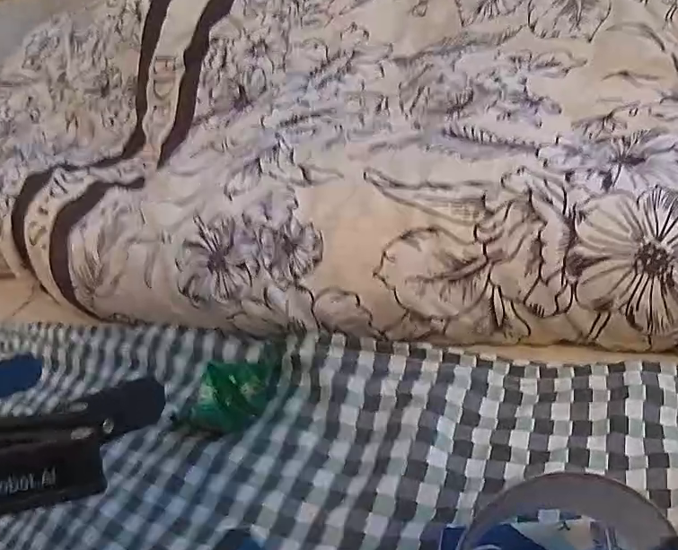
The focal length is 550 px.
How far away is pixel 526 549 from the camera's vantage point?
175 millimetres

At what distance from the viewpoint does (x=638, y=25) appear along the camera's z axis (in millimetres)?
407

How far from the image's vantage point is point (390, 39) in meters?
0.573

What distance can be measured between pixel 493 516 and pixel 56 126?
0.811 m

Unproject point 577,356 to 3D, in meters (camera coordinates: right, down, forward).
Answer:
(0.132, 0.043, 0.286)

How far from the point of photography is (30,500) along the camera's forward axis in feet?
0.468

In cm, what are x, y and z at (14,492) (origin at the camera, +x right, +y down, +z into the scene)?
(-10.3, 5.8, 14.0)

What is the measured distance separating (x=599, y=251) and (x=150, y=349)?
30.8 centimetres

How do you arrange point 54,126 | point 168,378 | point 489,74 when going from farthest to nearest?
1. point 54,126
2. point 489,74
3. point 168,378

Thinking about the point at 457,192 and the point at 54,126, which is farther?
the point at 54,126

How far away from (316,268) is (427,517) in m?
0.170

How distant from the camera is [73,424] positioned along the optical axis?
0.541 feet

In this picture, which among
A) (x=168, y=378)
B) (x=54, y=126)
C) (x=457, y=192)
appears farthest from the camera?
(x=54, y=126)

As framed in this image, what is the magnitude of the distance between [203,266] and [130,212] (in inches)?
5.01

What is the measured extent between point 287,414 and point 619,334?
0.189m

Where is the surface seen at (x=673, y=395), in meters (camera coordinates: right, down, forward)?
(0.163, 0.055, 0.232)

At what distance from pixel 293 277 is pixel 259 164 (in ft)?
0.531

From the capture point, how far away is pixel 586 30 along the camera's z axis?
1.436 ft

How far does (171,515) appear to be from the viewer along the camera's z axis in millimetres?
262

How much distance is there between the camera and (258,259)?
36.5 cm

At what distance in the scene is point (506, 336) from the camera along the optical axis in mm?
302

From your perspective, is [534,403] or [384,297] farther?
[384,297]

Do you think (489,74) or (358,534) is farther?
(489,74)
